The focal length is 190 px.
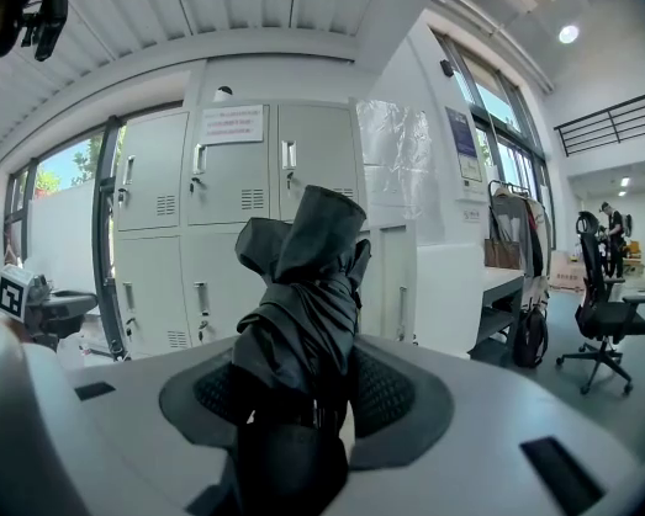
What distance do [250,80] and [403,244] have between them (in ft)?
4.683

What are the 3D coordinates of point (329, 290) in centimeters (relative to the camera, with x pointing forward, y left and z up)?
(10.3, -0.4, -1.8)

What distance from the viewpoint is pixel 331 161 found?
0.581 metres

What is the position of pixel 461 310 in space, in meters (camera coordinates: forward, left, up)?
(0.687, -0.582, -0.228)

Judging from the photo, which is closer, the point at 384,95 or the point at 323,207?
the point at 323,207

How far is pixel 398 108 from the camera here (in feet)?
2.372

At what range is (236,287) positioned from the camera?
54.1 centimetres

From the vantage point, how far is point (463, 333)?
701 millimetres

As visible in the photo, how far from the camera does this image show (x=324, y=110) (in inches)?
22.08

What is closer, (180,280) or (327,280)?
(327,280)

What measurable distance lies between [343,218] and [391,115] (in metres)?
0.946

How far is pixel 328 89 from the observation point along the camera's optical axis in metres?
1.012

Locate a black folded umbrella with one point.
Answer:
[304, 281]

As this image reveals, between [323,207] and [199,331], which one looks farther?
[199,331]

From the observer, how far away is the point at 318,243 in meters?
0.101

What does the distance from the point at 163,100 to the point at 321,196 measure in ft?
6.629

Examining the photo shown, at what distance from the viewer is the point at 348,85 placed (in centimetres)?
104.3

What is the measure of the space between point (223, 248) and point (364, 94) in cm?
144.3
